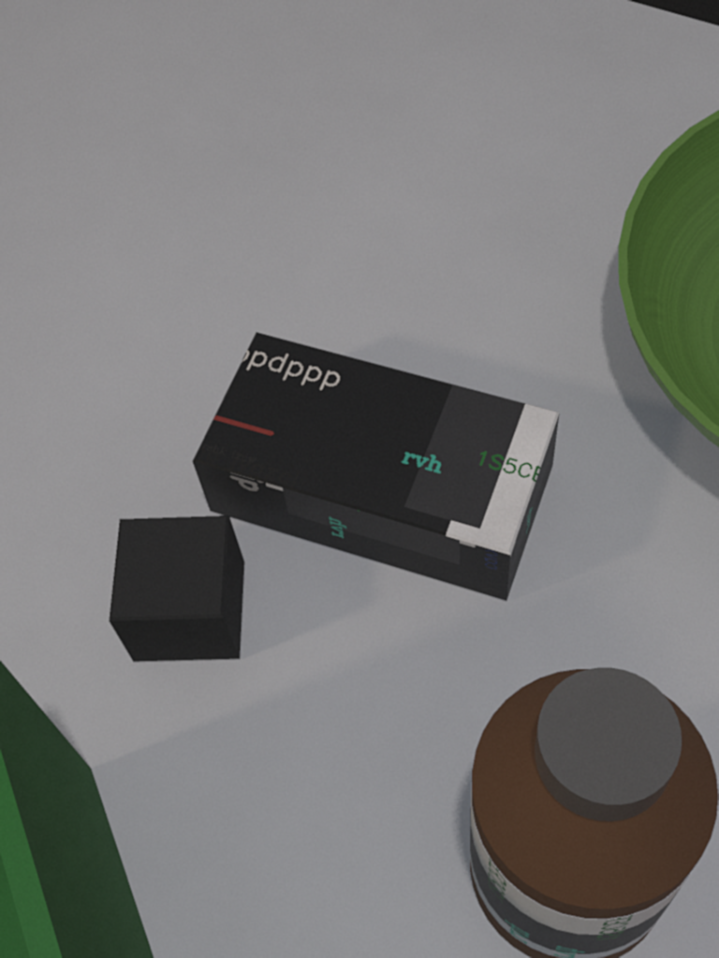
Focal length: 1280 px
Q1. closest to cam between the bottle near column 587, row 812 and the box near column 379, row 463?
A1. the bottle

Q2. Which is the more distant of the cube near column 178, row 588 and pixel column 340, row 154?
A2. pixel column 340, row 154

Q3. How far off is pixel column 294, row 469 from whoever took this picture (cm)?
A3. 40.3 centimeters

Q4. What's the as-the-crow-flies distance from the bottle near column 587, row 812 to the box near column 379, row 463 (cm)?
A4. 15.7 centimeters

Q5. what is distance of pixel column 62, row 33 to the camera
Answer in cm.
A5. 56.3 centimeters

